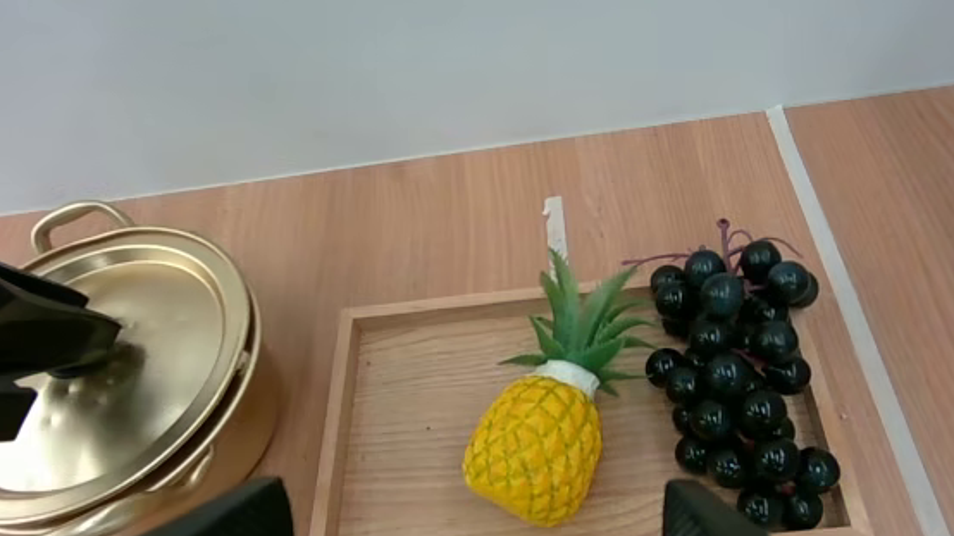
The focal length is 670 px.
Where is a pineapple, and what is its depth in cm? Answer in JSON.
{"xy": [534, 450], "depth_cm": 29.0}
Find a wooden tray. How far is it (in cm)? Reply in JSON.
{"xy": [396, 523], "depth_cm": 33.8}
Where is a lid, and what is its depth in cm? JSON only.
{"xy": [97, 431], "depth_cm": 31.2}
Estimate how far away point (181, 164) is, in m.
0.486
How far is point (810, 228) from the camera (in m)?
0.418
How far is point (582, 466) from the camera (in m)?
0.301
